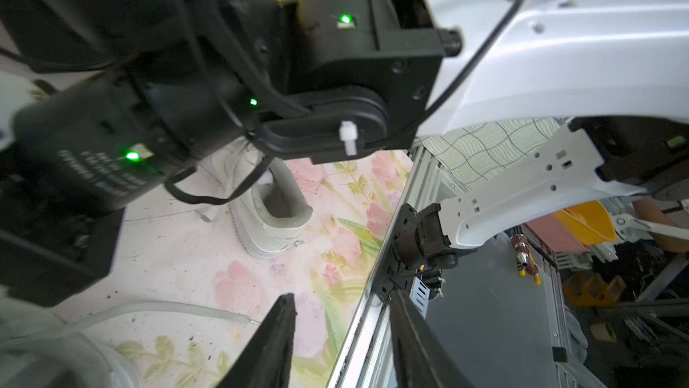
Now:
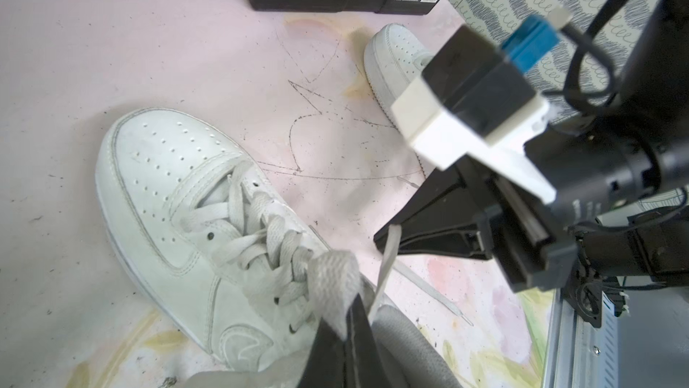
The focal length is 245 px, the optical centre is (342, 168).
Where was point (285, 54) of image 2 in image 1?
hidden
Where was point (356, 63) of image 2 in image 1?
hidden
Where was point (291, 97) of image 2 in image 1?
hidden
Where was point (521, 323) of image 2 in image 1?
[320, 321]
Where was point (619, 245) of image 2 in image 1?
[409, 240]
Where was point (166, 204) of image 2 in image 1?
out of view
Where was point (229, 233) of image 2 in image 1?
out of view
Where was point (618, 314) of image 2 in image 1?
[431, 296]
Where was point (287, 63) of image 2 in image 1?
hidden
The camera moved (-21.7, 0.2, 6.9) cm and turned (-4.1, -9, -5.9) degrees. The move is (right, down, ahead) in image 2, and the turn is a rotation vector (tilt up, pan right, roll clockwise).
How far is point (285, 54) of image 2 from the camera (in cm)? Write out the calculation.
In image 1: hidden, so can't triangulate
Estimated depth: about 28.6 cm
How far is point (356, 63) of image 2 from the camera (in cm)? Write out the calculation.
In image 1: hidden, so can't triangulate
Estimated depth: about 33.3 cm
